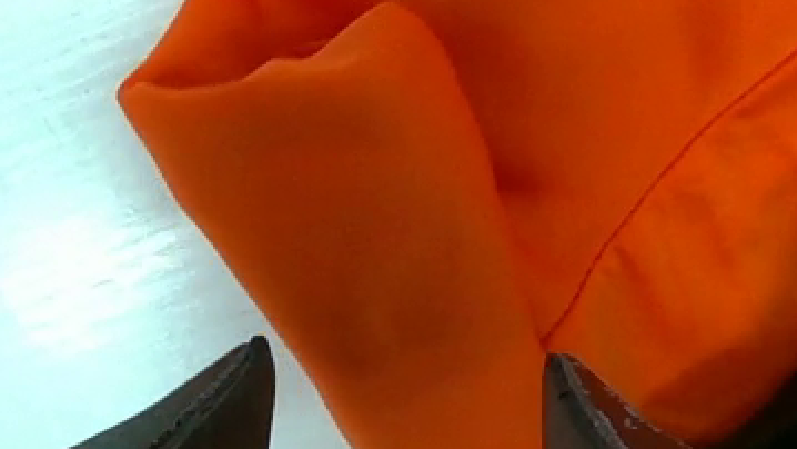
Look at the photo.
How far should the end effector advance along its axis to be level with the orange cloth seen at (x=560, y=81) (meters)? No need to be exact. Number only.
0.07
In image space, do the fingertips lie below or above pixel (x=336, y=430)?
above
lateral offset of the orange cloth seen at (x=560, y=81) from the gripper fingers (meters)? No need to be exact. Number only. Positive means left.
-0.03
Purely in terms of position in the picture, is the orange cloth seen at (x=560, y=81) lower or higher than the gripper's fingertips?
higher
